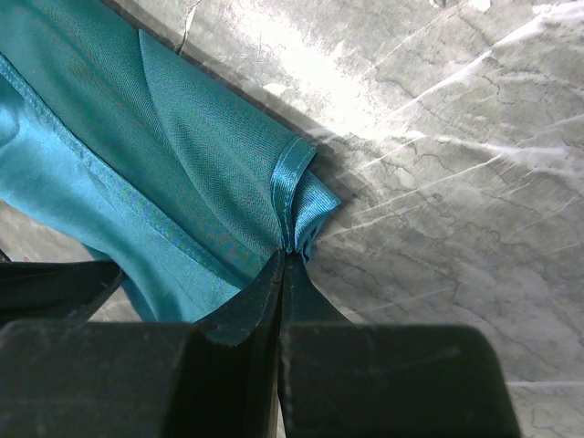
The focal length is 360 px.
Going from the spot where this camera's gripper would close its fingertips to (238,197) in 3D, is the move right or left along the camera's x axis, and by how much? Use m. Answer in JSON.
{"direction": "left", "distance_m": 0.018}

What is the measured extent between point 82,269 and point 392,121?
18.3 cm

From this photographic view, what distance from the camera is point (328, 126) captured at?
12.0 cm

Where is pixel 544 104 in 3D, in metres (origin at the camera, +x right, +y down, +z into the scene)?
(0.062, -0.028, 0.089)

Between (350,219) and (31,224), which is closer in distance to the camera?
(350,219)

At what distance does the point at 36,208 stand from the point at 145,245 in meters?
0.079

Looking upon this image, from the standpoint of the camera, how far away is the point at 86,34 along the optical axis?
14.2 cm

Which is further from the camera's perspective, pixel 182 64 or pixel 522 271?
pixel 182 64

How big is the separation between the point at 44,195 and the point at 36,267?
0.043m

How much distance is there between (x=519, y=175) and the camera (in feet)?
0.323

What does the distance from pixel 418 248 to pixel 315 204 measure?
3.8 cm

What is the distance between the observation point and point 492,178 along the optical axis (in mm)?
102

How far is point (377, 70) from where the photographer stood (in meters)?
0.105

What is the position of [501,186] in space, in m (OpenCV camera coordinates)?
(0.058, -0.009, 0.102)

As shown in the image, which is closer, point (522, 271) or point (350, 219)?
point (522, 271)

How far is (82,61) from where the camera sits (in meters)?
0.150

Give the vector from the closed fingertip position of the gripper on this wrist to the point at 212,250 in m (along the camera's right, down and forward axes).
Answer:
(-0.034, -0.003, 0.015)

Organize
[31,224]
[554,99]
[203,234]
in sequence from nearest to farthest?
[554,99] → [203,234] → [31,224]

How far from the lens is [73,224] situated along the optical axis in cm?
20.2

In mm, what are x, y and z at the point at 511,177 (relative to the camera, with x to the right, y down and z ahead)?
(59, -11, 100)

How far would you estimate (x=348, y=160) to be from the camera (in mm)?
122

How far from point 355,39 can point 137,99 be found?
0.300 feet

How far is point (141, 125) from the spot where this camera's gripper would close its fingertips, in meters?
0.084

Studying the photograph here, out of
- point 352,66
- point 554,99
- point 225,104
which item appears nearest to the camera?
point 554,99

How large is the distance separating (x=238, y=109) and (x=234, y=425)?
0.333 feet

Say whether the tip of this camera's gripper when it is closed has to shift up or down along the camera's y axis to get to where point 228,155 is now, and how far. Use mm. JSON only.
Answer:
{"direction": "up", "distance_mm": 41}

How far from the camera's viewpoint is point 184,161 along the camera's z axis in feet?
0.466
